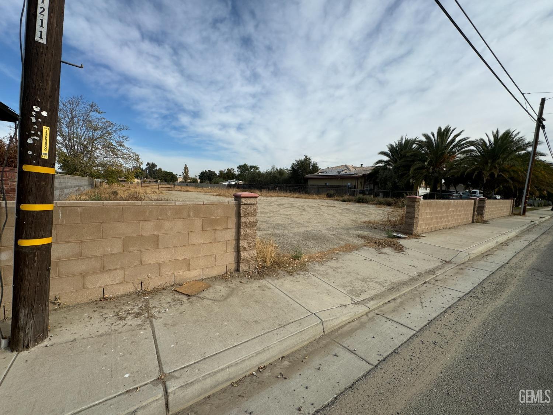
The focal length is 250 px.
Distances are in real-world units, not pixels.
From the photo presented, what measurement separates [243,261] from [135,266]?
1.79 metres

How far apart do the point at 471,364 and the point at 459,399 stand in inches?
23.6

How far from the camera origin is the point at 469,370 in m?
2.47

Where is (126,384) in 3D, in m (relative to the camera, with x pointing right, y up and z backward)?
(-1.26, -1.48, -2.07)

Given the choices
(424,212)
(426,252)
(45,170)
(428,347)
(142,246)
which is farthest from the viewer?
(424,212)

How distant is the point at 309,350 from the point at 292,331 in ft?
0.90

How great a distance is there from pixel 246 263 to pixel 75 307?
253cm

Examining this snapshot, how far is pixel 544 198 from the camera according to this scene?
166ft

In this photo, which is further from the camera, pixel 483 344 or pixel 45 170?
pixel 483 344

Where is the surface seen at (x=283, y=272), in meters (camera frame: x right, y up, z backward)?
(0.14, -1.26, -4.81)

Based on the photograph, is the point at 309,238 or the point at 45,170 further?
the point at 309,238

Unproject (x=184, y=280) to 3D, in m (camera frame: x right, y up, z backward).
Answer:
(-1.51, -1.21, -4.07)

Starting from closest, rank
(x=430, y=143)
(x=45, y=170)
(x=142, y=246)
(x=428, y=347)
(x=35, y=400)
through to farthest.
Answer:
1. (x=35, y=400)
2. (x=45, y=170)
3. (x=428, y=347)
4. (x=142, y=246)
5. (x=430, y=143)

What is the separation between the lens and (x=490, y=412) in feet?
6.61

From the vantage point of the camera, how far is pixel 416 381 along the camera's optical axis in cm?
234

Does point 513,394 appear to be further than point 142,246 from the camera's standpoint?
No

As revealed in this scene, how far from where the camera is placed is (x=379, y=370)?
98.1 inches

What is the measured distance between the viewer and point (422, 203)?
8.87 meters

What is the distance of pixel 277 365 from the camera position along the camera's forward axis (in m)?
2.57

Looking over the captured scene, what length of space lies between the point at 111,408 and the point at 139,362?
0.44 m

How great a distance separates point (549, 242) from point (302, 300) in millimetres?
11434

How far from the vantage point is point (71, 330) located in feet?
8.95

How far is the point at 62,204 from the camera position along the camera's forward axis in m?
3.00
